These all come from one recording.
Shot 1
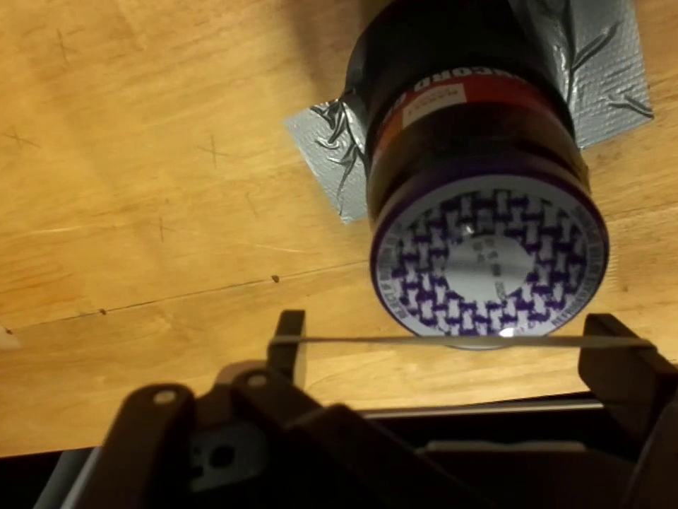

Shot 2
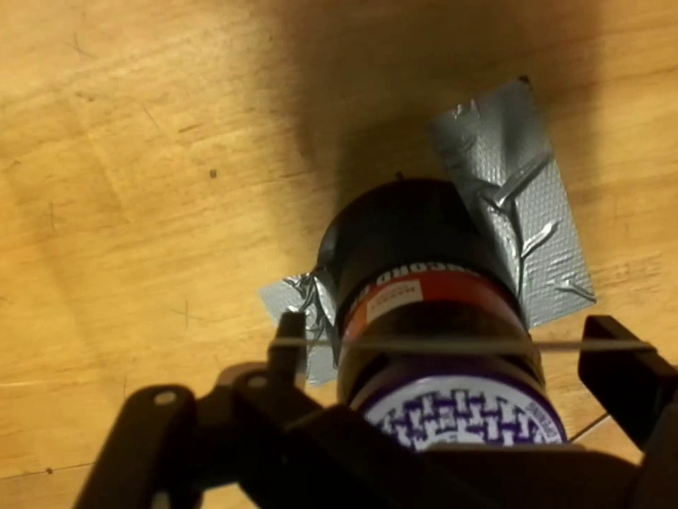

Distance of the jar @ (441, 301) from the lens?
184 mm
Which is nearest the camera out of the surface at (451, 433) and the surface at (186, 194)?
the surface at (451, 433)
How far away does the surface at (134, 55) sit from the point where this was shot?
241 mm
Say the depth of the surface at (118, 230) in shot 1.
332 mm
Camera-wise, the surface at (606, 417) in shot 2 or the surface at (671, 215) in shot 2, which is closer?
the surface at (671, 215) in shot 2
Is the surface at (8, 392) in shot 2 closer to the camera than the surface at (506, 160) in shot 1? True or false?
false
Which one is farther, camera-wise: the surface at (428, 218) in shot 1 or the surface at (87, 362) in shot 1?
the surface at (87, 362) in shot 1
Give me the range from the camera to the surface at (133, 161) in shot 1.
299 mm
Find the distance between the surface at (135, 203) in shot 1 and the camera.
318 mm
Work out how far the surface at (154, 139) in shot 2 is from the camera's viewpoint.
257 mm
